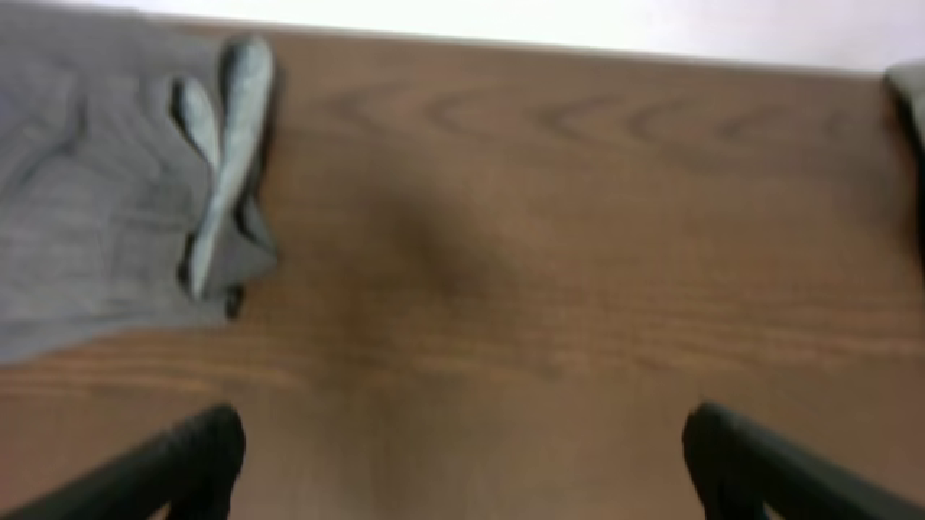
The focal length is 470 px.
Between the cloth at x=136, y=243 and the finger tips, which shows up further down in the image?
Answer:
the finger tips
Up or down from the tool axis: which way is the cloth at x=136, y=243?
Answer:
down
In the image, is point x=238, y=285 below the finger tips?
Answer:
no
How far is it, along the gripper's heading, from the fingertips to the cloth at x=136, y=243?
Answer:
0.197m
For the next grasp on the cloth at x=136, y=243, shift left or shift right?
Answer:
left
